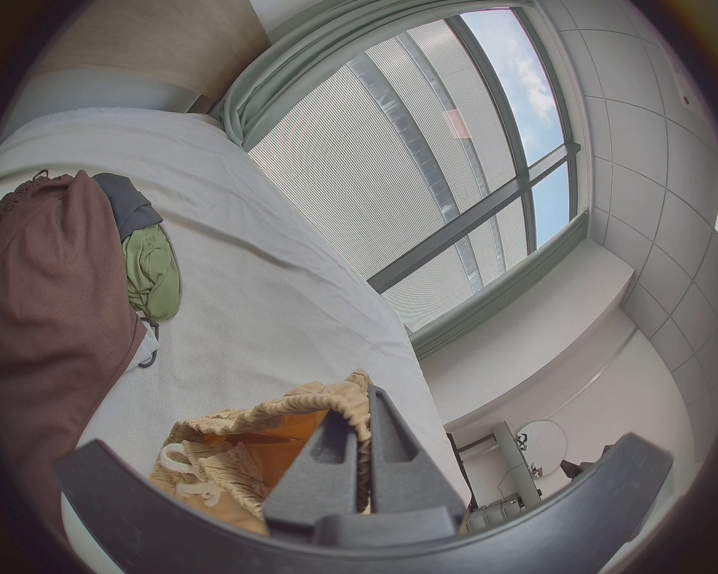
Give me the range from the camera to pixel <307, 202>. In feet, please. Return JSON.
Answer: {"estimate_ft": 4}
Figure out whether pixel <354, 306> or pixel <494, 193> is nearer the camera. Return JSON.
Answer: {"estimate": "pixel <354, 306>"}
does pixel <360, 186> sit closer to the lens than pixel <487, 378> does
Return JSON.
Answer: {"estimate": true}
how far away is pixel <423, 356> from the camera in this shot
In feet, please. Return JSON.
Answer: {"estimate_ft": 7}
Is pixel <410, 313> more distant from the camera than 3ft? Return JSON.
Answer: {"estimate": true}
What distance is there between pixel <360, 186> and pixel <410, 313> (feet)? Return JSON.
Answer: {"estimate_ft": 4}
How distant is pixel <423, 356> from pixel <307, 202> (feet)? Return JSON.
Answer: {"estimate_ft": 6}
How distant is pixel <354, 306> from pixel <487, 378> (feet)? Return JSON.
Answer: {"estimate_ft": 5}
